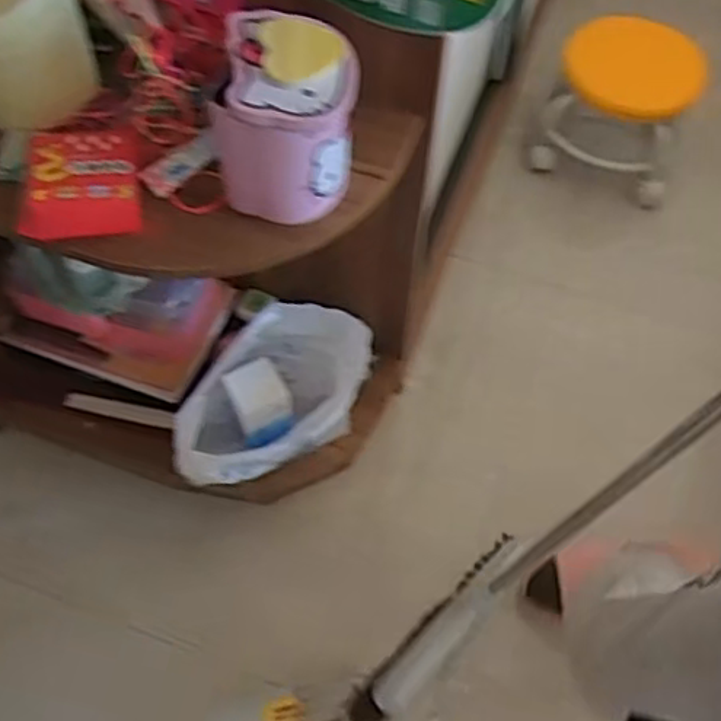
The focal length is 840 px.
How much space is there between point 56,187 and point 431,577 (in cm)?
83.7

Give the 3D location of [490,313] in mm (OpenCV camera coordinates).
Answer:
(238, -86, 1535)

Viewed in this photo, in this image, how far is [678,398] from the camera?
145.2 cm

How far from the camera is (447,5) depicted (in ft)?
2.38

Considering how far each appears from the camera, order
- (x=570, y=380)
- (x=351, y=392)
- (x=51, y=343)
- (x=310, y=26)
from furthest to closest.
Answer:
(x=570, y=380) → (x=51, y=343) → (x=351, y=392) → (x=310, y=26)

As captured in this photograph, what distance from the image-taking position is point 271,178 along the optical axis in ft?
2.46

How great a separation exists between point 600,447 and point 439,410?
0.27 meters

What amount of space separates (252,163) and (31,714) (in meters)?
0.89

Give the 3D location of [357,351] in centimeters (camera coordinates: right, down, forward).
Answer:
(-0.4, -1.2, 109.4)

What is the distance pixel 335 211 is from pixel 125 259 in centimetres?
20.2

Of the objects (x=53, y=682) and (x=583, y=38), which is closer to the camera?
(x=53, y=682)

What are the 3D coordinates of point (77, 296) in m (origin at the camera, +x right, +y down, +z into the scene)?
(-0.386, -0.088, 1.150)

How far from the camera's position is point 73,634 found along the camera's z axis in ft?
4.07

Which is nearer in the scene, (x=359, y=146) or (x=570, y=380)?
(x=359, y=146)

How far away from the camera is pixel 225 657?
1240 mm

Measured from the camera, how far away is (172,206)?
80.1 centimetres

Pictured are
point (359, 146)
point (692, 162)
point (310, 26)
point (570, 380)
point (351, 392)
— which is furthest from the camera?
point (692, 162)

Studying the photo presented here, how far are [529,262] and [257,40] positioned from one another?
3.209 ft

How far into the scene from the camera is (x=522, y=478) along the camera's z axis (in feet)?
4.49

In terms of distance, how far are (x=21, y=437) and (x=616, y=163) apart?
1.20 metres

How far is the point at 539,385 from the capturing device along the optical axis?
4.795ft

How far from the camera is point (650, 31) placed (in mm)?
1625

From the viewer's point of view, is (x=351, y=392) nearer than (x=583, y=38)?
Yes
